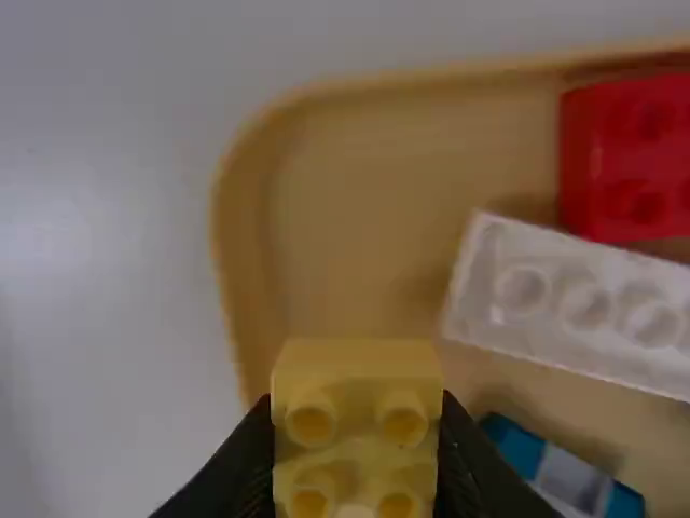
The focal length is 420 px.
### How far back from the lens is the red brick @ (x=615, y=163)? A rough figure will do.
0.09m

### Find the depth of the white brick @ (x=588, y=307). A rough figure will do.
0.10m

### closest to cam between the surface at (x=548, y=352) and the yellow block @ (x=356, y=366)?
the yellow block @ (x=356, y=366)

### What's the camera's distance to the surface at (x=533, y=451)? A rough figure will do.
0.11m

### the depth at the surface at (x=19, y=145)? A rough figure will do.
0.12m

### Between the surface at (x=301, y=409) and the surface at (x=588, y=292), which is at greater depth?
the surface at (x=588, y=292)

